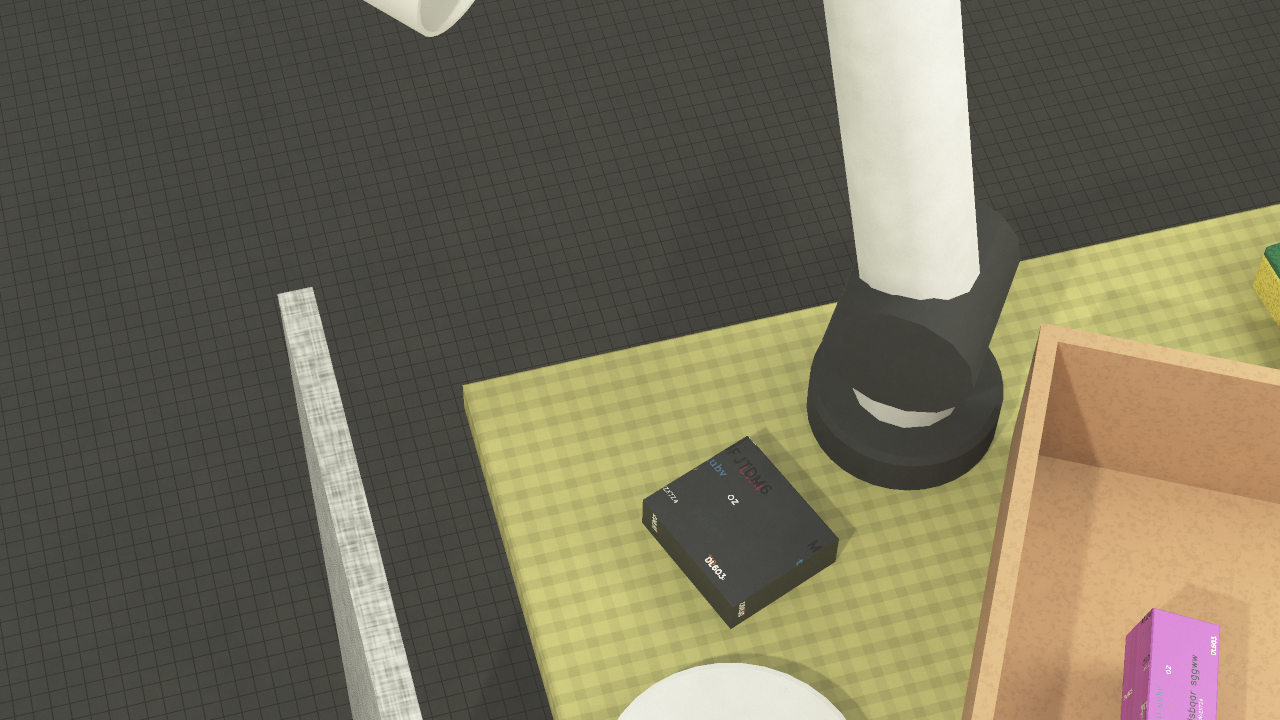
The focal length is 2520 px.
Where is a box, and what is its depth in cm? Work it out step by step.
Pixel: (739, 531)
Edge pixels: (690, 470), (790, 590)
Span in pixels = √((790 − 690)² + (590 − 470)²) = 156 px
True span ≈ 9.1 cm
Distance from the camera = focal length × true span ÷ span in pixels = 2520 × 9.1 ÷ 156 = 147.0 cm
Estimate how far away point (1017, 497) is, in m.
1.348
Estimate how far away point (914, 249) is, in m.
1.336
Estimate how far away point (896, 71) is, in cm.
123.0
